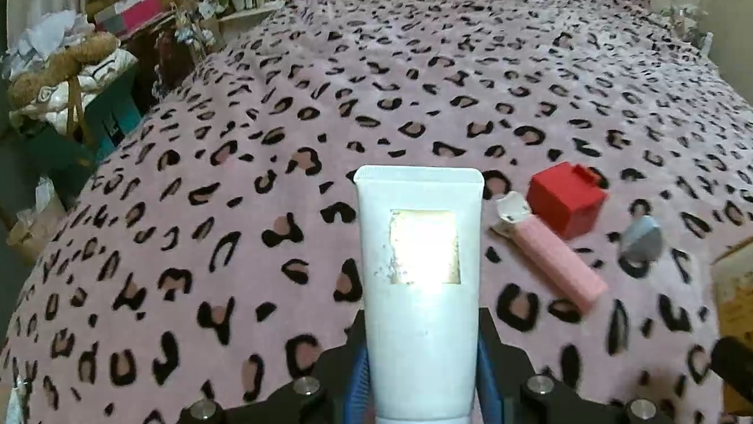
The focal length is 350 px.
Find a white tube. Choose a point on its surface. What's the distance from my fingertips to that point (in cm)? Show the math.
Where the fingertips would meet: at (422, 319), depth ≈ 13.1 cm
White tube: at (418, 213), depth ≈ 10.5 cm
Forward = object depth - fingertip depth = 10.5 - 13.1 = -2.6 cm
Right of the fingertips ≈ -0.1 cm
Down from the fingertips ≈ -3.9 cm
Distance = sqrt(forward^2 + right^2 + down^2) = sqrt((-2.6)^2 + (-0.1)^2 + (-3.9)^2) = 4.7 cm
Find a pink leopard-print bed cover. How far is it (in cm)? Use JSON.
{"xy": [204, 267], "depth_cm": 24.8}
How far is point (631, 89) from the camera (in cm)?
47.5
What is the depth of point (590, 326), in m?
0.221
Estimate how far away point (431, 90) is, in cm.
42.3
